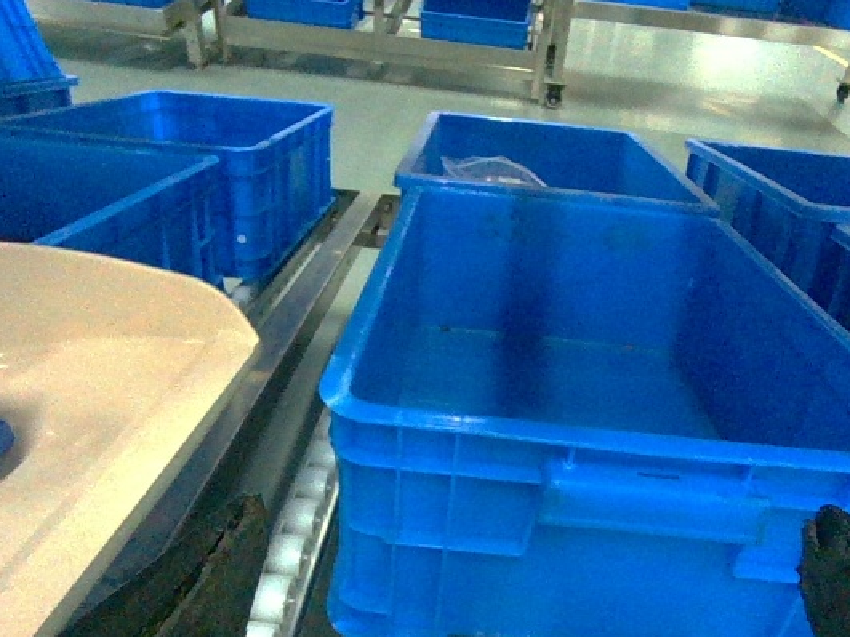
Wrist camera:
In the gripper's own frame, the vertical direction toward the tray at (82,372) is down.
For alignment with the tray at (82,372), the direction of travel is left.
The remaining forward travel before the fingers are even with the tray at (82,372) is 6.6 in.
